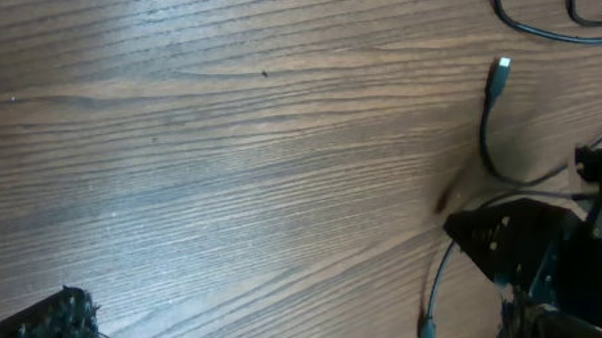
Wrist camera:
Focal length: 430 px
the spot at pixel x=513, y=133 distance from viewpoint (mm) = 392
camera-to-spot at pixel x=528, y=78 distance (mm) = 377
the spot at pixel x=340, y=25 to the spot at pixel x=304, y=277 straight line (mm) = 197
